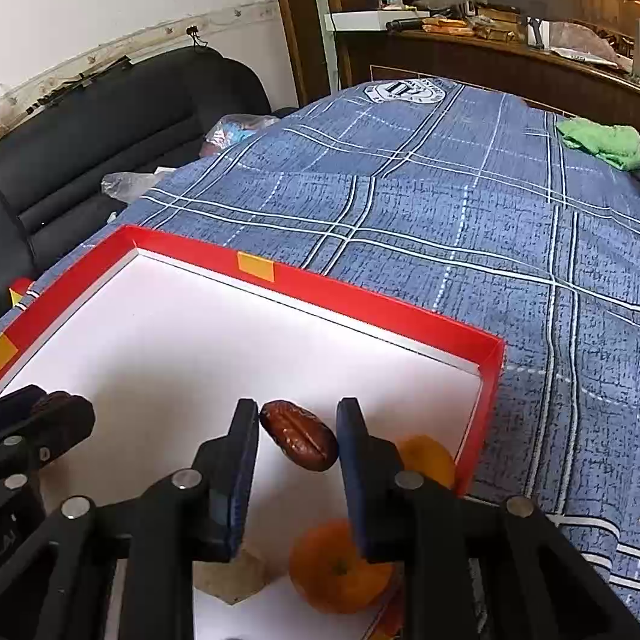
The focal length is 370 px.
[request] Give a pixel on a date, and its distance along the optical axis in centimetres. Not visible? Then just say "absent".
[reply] x=299, y=442, 11 cm
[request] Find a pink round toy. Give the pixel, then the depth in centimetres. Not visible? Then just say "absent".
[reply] absent
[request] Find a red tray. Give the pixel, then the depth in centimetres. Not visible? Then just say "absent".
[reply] x=473, y=355, 15 cm
